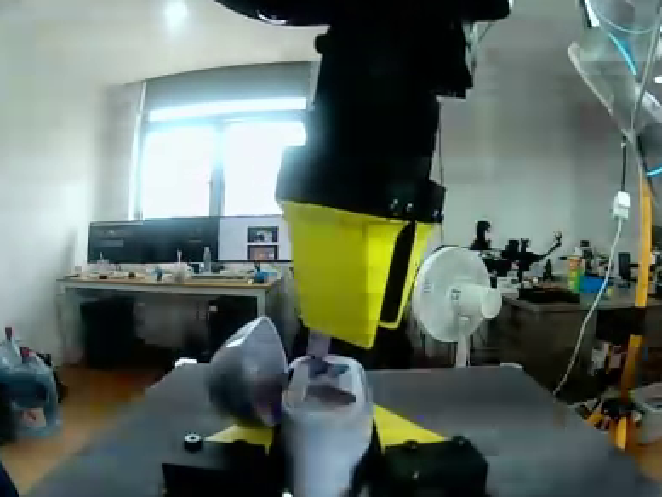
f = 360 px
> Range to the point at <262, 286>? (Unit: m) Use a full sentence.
The camera sees the point at <262, 286> at a depth of 2.12 m.
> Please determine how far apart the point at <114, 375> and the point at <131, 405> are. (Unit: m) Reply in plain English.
Straight-line distance, the point at <114, 375> to the point at <131, 405>: 2.33 m.
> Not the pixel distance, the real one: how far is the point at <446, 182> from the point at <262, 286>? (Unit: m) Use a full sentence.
The straight-line distance between the point at <446, 182> and the point at <262, 286> is 1.73 m.
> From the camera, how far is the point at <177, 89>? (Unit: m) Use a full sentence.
The point at <177, 89> sits 2.90 m from the camera.
